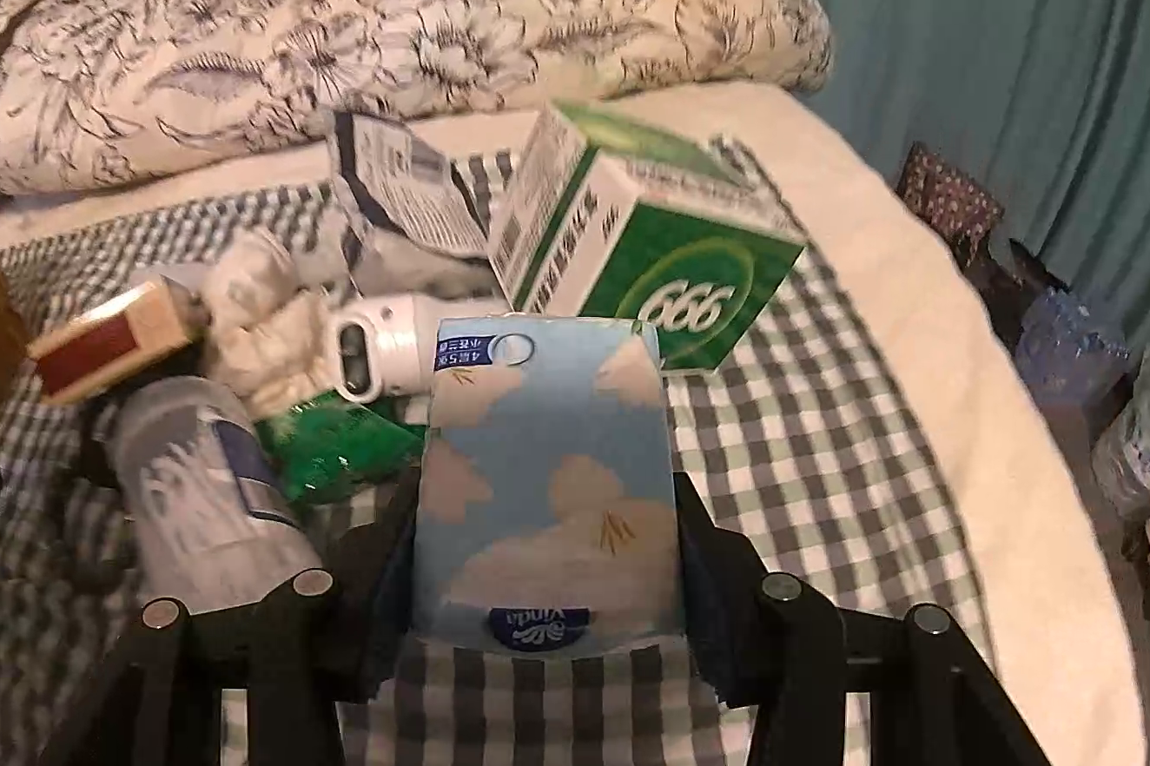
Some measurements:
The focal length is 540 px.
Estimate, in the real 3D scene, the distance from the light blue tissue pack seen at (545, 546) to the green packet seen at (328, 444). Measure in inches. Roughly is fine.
Roughly 5 inches in a straight line.

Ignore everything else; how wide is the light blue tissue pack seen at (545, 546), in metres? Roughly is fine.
0.05 metres or so.

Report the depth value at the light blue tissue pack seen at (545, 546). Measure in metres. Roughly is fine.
Somewhere near 0.09 metres.

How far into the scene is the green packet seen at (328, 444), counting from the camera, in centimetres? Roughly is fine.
I'd estimate 18 centimetres.

